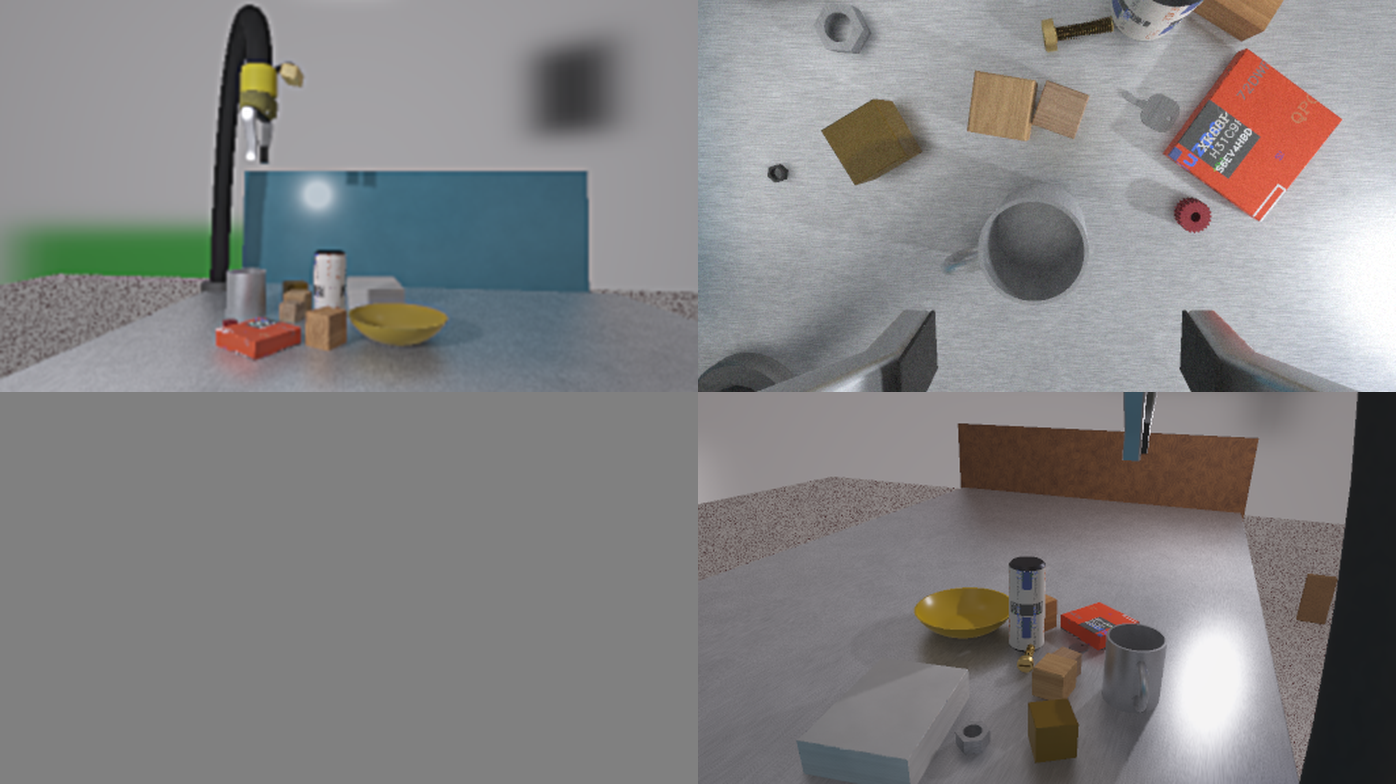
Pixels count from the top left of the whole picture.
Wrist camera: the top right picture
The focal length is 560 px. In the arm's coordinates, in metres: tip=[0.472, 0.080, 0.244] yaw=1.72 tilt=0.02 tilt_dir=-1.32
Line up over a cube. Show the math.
Cube: at (1060, 109)
Spot straight below the gripper: (1065, 198)
Offset right in the image: about -0.003 m
Offset up in the image: about 0.068 m
Image right, in the arm's axes = (cos(yaw), sin(yaw)) = (cos(1.72), sin(1.72)) = (-0.149, 0.989)
Image up, in the arm's axes = (-sin(yaw), cos(yaw)) = (-0.989, -0.149)
Move = offset right * image right + offset up * image up = -0.003 * (-0.149, 0.989) + 0.068 * (-0.989, -0.149) = (-0.067, -0.013) m
Target = tip + move = (0.472, 0.080) + (-0.067, -0.013) = (0.405, 0.067) m
Distance to move = sqrt((-0.067)^2 + (-0.013)^2) = 0.068 m
Lined up already (within 0.02 m)? 0.068 >= 0.02, so no
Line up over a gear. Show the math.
Gear: at (1197, 217)
Spot straight below the gripper: (1065, 198)
Offset right in the image: about 0.100 m
Offset up in the image: about -0.013 m
Image right, in the arm's axes = (cos(yaw), sin(yaw)) = (cos(1.72), sin(1.72)) = (-0.149, 0.989)
Image up, in the arm's axes = (-sin(yaw), cos(yaw)) = (-0.989, -0.149)
Move = offset right * image right + offset up * image up = 0.100 * (-0.149, 0.989) + (-0.013) * (-0.989, -0.149) = (-0.002, 0.101) m
Target = tip + move = (0.472, 0.080) + (-0.002, 0.101) = (0.470, 0.181) m
Distance to move = sqrt((-0.002)^2 + 0.101^2) = 0.101 m
Lined up already (within 0.02 m)? 0.101 >= 0.02, so no
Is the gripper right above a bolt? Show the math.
Bolt: at (1073, 30)
Spot straight below the gripper: (1065, 198)
Offset right in the image: about 0.006 m
Offset up in the image: about 0.123 m
Image right, in the arm's axes = (cos(yaw), sin(yaw)) = (cos(1.72), sin(1.72)) = (-0.149, 0.989)
Image up, in the arm's axes = (-sin(yaw), cos(yaw)) = (-0.989, -0.149)
Move = offset right * image right + offset up * image up = 0.006 * (-0.149, 0.989) + 0.123 * (-0.989, -0.149) = (-0.123, -0.012) m
Target = tip + move = (0.472, 0.080) + (-0.123, -0.012) = (0.349, 0.068) m
Distance to move = sqrt((-0.123)^2 + (-0.012)^2) = 0.124 m
Lined up (within 0.02 m)? 0.124 >= 0.02, so no
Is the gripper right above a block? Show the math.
Block: at (1001, 105)
Spot straight below the gripper: (1065, 198)
Offset right in the image: about -0.044 m
Offset up in the image: about 0.070 m
Image right, in the arm's axes = (cos(yaw), sin(yaw)) = (cos(1.72), sin(1.72)) = (-0.149, 0.989)
Image up, in the arm's axes = (-sin(yaw), cos(yaw)) = (-0.989, -0.149)
Move = offset right * image right + offset up * image up = -0.044 * (-0.149, 0.989) + 0.070 * (-0.989, -0.149) = (-0.063, -0.054) m
Target = tip + move = (0.472, 0.080) + (-0.063, -0.054) = (0.409, 0.026) m
Distance to move = sqrt((-0.063)^2 + (-0.054)^2) = 0.083 m
Lined up (within 0.02 m)? 0.083 >= 0.02, so no
